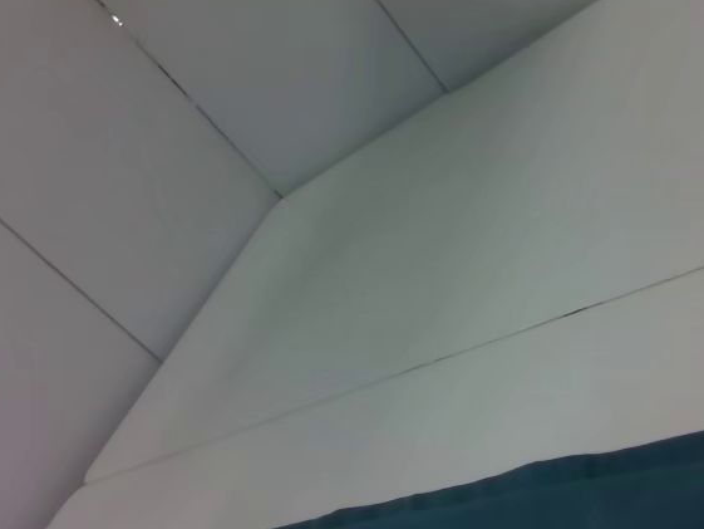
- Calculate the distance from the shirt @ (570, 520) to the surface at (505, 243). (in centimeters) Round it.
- I get 30 centimetres.
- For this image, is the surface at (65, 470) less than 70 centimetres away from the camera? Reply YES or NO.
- NO.
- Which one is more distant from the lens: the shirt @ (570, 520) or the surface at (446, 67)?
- The surface at (446, 67) is the farther one.
